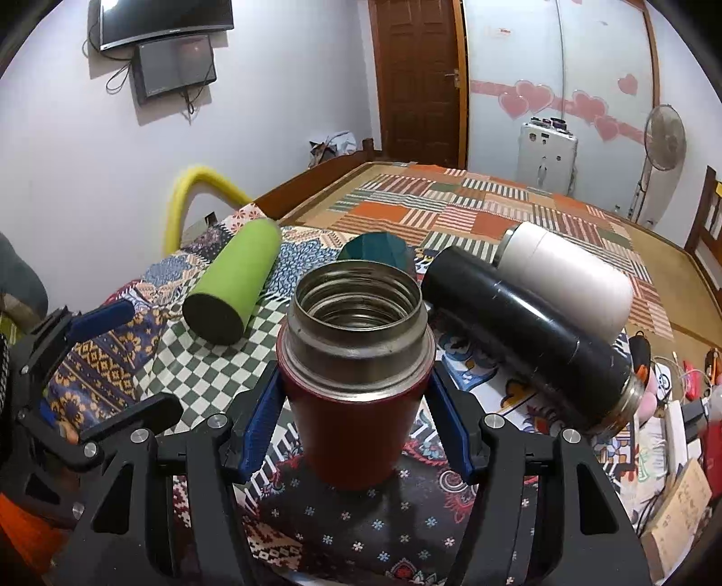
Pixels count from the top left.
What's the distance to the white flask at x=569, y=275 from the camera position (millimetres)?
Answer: Looks like 173 mm.
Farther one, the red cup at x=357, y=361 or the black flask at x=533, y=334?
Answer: The farther one is the black flask.
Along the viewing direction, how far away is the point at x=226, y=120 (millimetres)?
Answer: It's 1106 mm away.
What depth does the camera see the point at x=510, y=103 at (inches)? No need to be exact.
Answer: I'd estimate 52 in.
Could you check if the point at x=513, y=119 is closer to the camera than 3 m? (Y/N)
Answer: Y.
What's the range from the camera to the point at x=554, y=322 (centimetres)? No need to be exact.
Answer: The camera is 15 cm from the point at x=554, y=322.
